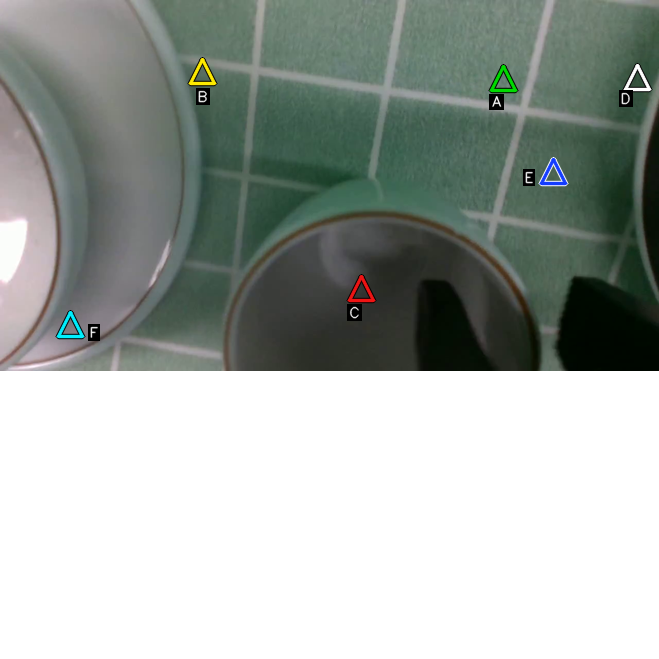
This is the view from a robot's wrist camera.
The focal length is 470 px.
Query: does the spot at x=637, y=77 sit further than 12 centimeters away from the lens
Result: yes
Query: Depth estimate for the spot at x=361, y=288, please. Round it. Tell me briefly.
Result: Maybe 17 centimeters.
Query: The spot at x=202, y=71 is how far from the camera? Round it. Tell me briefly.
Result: Approximately 17 centimeters.
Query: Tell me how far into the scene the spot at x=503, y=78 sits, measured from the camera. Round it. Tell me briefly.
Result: It's 16 centimeters away.
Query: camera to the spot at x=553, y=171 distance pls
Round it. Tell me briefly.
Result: Somewhere near 17 centimeters.
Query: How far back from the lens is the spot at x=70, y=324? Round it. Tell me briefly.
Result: Depth: 18 centimeters.
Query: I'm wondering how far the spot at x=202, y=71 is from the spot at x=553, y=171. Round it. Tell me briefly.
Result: 13 centimeters or so.
